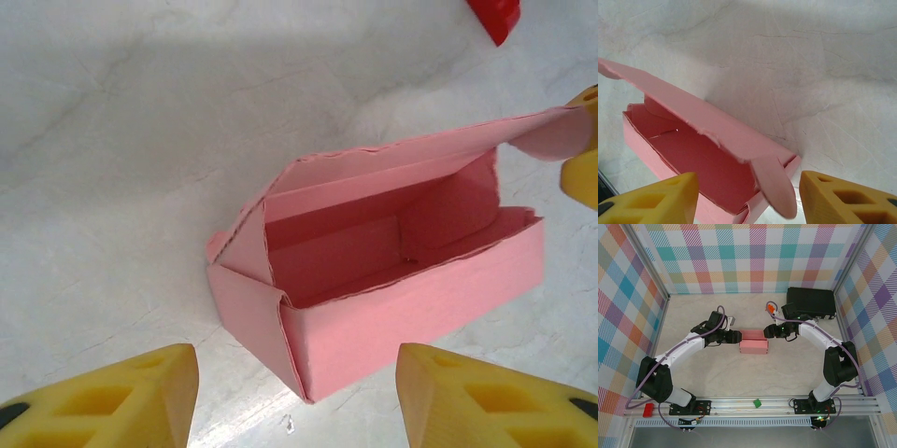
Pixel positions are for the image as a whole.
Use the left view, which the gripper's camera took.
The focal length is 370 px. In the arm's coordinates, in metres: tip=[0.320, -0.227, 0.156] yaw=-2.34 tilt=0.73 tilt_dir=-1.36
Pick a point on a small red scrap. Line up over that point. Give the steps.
Small red scrap: at (495, 14)
Going straight down, the gripper lands at: (190, 314)
Error right in the image ≈ 0.265 m
Error up in the image ≈ 0.263 m
Image right, in the arm's axes = (cos(yaw), sin(yaw)) = (cos(-2.34), sin(-2.34)) = (-0.696, -0.718)
Image up, in the arm's axes = (-sin(yaw), cos(yaw)) = (0.718, -0.696)
Move = error right · image right + error up · image up = 0.265 · (-0.696, -0.718) + 0.263 · (0.718, -0.696) = (0.004, -0.373) m
New position = tip + move = (0.320, -0.227) + (0.004, -0.373) = (0.324, -0.600) m
Length of the move = √(0.004² + (-0.373)²) = 0.373 m
Lined up before moving (within 0.02 m)? 0.373 ≥ 0.02, so no
